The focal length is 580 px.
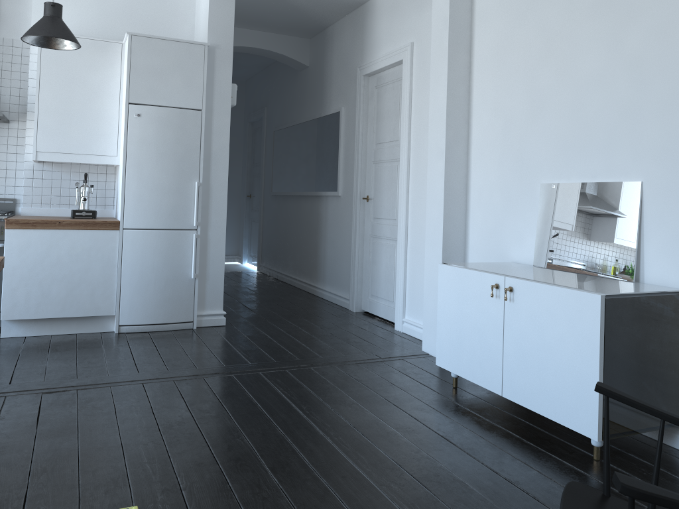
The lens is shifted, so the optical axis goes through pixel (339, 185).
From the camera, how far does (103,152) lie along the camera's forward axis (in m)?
4.83

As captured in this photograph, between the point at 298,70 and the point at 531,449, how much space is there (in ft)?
19.2

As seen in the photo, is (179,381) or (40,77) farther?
(40,77)

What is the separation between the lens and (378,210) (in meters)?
5.57

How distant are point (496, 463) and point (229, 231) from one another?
783 cm

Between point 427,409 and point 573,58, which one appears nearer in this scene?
point 427,409

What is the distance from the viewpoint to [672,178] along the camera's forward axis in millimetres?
2785

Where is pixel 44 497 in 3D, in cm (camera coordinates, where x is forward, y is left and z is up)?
(207, 105, -111)

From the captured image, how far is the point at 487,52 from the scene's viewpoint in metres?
4.09

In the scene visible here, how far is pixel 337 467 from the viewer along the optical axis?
239 centimetres

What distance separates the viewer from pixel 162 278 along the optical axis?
4683mm

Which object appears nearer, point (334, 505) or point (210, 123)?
point (334, 505)

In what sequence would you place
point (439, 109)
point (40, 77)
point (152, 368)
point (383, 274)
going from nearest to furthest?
point (152, 368) → point (439, 109) → point (40, 77) → point (383, 274)

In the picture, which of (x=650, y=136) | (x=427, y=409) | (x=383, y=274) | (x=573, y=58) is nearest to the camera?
(x=650, y=136)

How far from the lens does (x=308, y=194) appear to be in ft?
23.0

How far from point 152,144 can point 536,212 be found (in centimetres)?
295

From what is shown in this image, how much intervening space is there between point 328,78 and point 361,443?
471 centimetres

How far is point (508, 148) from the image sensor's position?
12.6 feet

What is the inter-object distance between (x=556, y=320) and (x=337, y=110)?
13.4ft

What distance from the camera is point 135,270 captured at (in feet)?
15.1

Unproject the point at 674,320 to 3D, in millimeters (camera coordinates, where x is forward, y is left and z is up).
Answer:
(8666, -4965, -2012)

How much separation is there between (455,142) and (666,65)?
1.58 m

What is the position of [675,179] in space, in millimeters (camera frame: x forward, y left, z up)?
(2773, -1595, 27)
